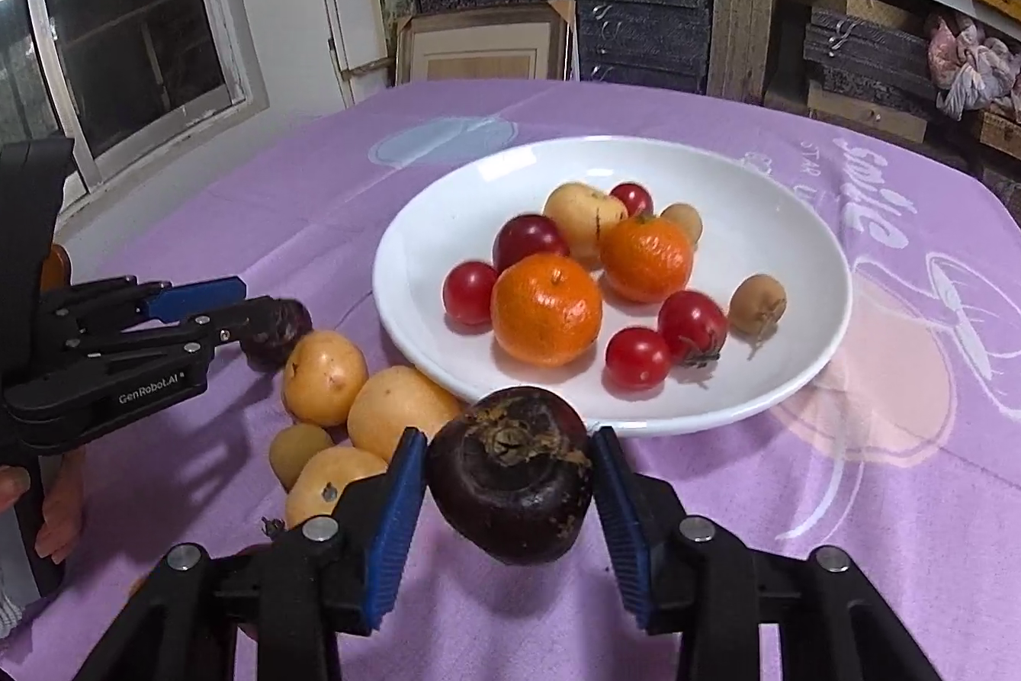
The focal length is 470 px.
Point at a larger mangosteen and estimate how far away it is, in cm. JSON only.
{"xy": [515, 486], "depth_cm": 10.5}
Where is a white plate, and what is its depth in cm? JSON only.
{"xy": [438, 235], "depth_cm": 28.7}
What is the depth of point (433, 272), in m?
0.267
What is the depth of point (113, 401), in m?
0.117
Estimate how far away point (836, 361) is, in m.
0.193
